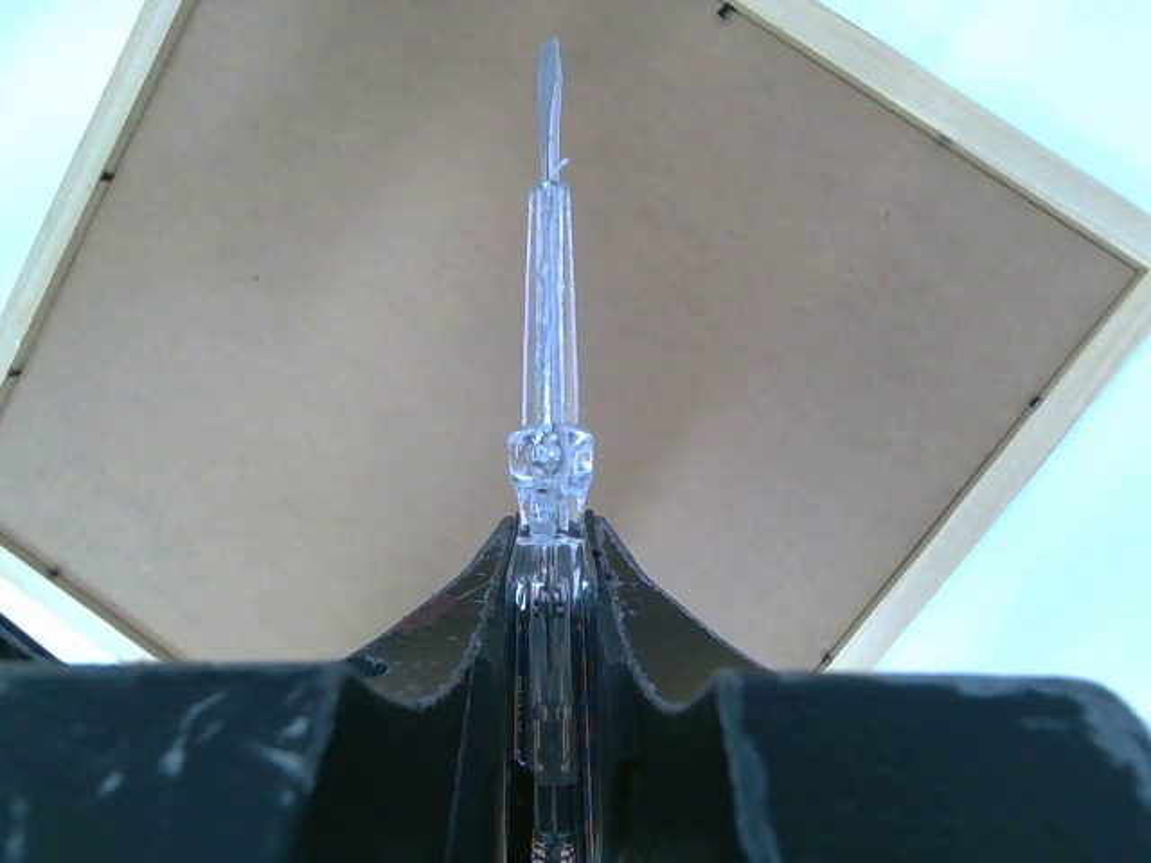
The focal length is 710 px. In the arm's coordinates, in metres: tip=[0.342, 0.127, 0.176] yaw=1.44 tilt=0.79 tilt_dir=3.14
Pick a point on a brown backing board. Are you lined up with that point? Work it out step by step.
Brown backing board: pixel (258, 421)
Where the gripper would land if lowered straight down: (608, 451)
Error right in the picture ~ -0.162 m
Error up in the picture ~ 0.011 m
Picture right, in the arm's axes = (cos(yaw), sin(yaw)) = (cos(1.44), sin(1.44)) = (0.130, 0.991)
Picture up, in the arm's axes = (-sin(yaw), cos(yaw)) = (-0.991, 0.130)
Move = error right * picture right + error up * picture up = -0.162 * (0.130, 0.991) + 0.011 * (-0.991, 0.130) = (-0.032, -0.159) m
Goal = tip + move = (0.342, 0.127) + (-0.032, -0.159) = (0.310, -0.032) m
Distance to move = sqrt((-0.032)**2 + (-0.159)**2) = 0.162 m
Lined up (within 0.02 m)? 0.162 >= 0.02, so no
